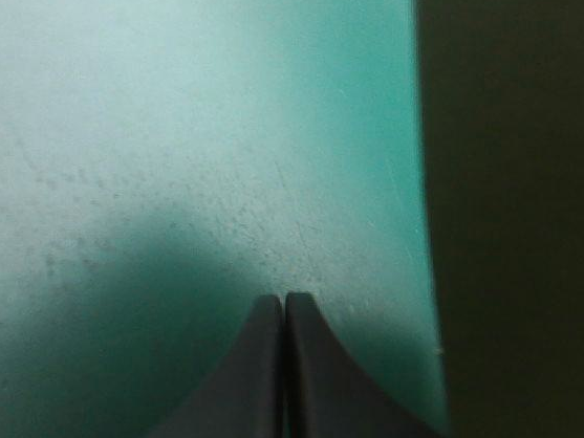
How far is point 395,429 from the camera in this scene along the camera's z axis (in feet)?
0.225

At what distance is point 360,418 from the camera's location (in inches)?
2.81

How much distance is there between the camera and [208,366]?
29.1 cm

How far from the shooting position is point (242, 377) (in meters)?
0.083

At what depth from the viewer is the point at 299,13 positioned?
20.54 inches

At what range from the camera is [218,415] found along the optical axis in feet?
0.237

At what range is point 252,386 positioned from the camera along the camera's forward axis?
0.080m

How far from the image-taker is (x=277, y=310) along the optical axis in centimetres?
10.7
